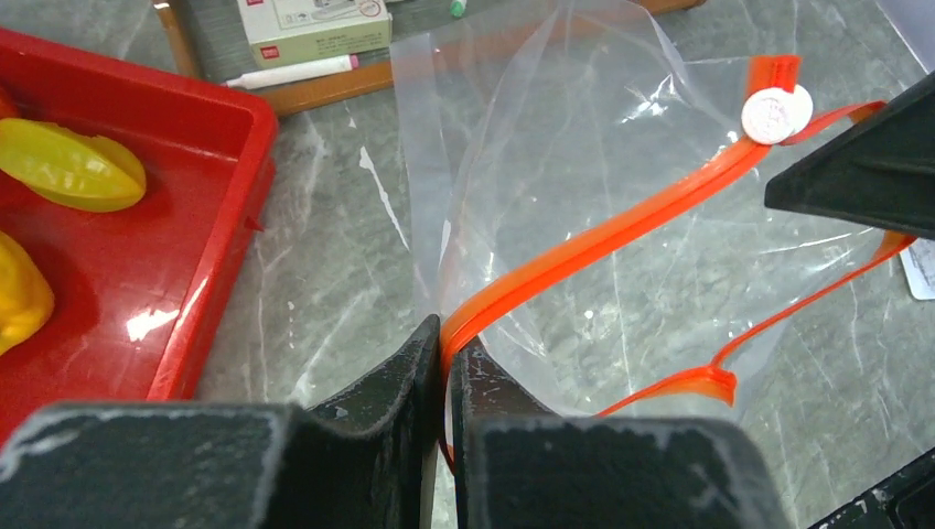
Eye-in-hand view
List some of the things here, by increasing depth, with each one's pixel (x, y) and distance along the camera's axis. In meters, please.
- black plastic part: [880, 172]; 0.176 m
- yellow plastic toy fruit: [66, 168]; 0.320 m
- red plastic bin: [142, 291]; 0.351 m
- small cardboard box: [279, 33]; 0.363 m
- white marker pen: [258, 79]; 0.380 m
- brown wooden stick: [296, 97]; 0.386 m

